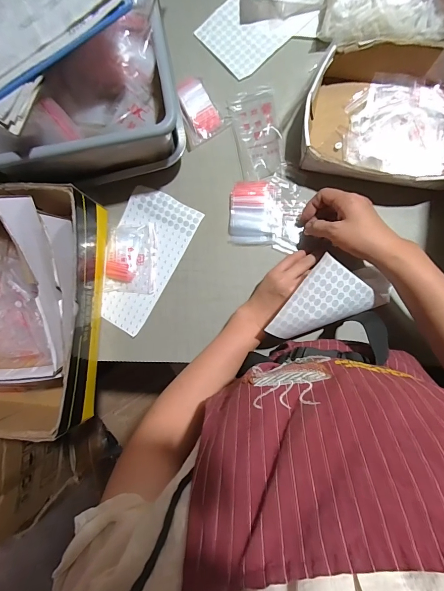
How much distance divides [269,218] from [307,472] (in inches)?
14.90

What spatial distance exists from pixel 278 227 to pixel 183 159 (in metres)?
0.195

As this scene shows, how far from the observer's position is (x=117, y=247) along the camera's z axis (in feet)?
1.665

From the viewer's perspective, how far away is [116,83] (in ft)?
1.308

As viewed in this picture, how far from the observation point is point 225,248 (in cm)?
49.9

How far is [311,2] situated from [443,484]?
2.125 feet

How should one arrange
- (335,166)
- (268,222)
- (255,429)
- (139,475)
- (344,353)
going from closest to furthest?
1. (255,429)
2. (139,475)
3. (344,353)
4. (335,166)
5. (268,222)

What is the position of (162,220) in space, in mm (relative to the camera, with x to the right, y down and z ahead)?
(-100, -125, 515)

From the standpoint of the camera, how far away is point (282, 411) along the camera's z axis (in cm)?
25.0

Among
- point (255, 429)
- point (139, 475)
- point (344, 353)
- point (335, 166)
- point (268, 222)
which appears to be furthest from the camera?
point (268, 222)

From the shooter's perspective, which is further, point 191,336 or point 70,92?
point 191,336

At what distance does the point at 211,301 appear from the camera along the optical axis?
0.505m

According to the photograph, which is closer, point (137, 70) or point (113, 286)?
point (137, 70)

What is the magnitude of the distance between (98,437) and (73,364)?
0.667 m

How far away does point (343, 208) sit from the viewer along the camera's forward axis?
40.3 centimetres

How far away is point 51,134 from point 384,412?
0.487 metres

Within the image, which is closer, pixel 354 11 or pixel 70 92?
pixel 70 92

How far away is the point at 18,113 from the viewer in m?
0.353

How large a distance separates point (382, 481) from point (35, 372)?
443 mm

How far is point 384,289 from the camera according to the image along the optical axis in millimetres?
469

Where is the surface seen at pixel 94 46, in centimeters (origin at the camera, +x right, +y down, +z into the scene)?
(-15.2, -29.6, 36.9)

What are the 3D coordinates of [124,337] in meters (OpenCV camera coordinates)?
(-0.162, 0.070, 0.513)

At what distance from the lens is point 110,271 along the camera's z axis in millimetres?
510
